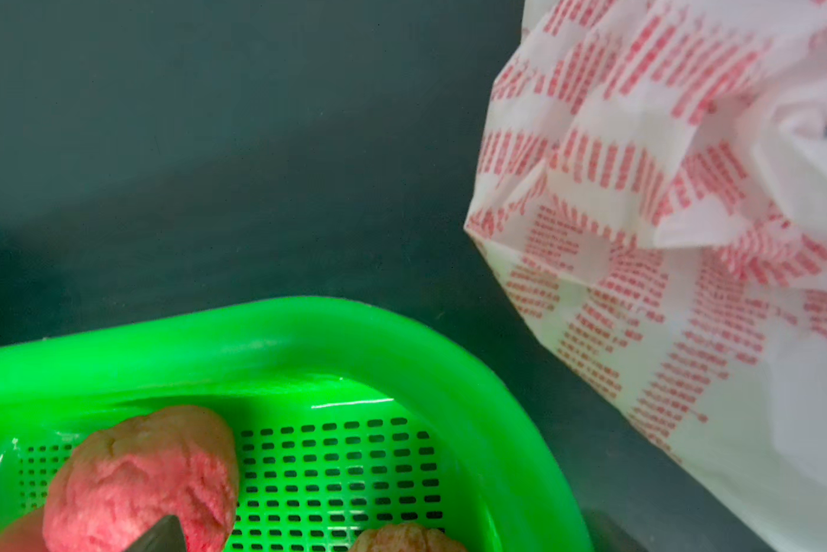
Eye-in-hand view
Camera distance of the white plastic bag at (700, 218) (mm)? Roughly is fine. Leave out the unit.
88
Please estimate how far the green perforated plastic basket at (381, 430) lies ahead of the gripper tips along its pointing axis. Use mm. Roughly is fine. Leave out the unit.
74
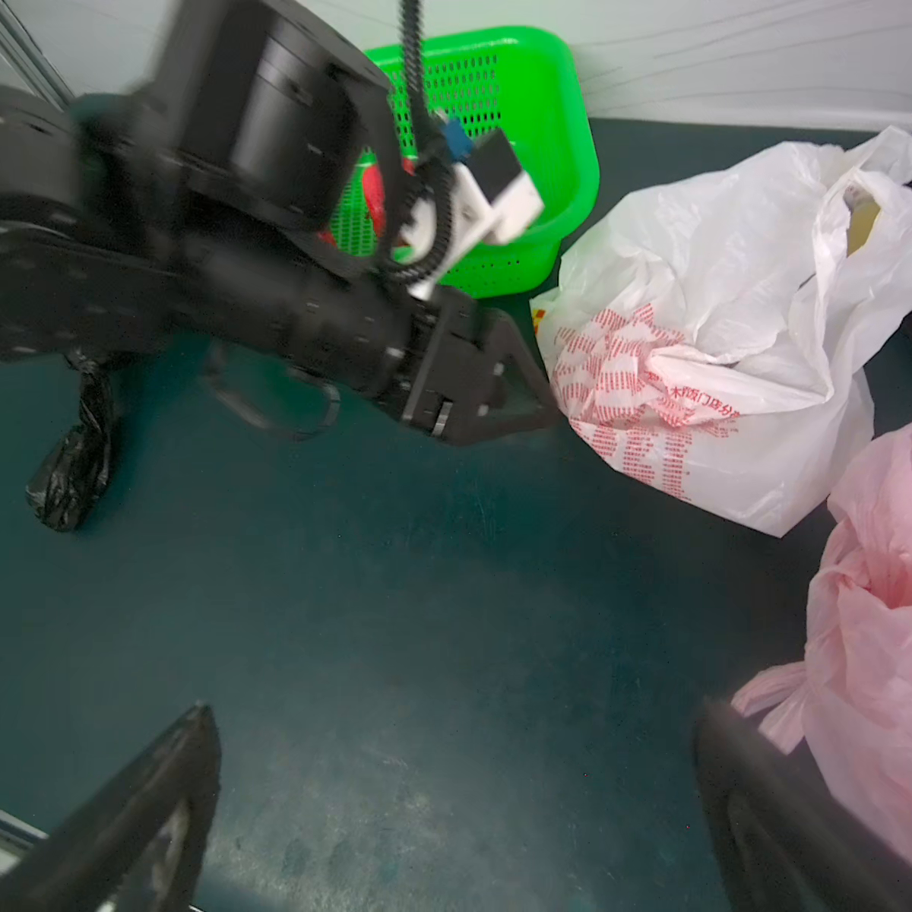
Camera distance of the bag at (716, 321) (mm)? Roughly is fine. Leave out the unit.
360
